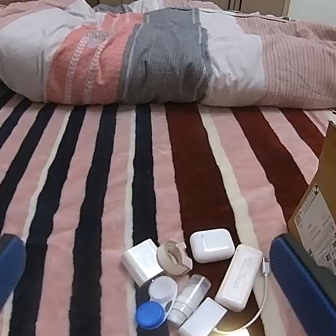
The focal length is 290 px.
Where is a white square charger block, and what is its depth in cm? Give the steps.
Location: (141, 259)
Edge pixels: (128, 272), (157, 253)
Apparent span = sqrt((157 - 128)^2 + (272 - 253)^2) = 35 px
True span: about 3.8 cm
Distance from the camera = focal length * true span / apparent span = 290 * 3.8 / 35 = 31.5 cm
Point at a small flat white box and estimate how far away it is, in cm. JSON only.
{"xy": [202, 319], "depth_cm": 25.8}
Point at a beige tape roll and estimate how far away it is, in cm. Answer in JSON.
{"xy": [173, 257], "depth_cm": 31.1}
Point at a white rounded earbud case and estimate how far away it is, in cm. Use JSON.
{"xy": [212, 246], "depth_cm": 33.1}
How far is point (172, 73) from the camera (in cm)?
58.4
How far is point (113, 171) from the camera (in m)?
0.46
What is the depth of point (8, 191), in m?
0.40
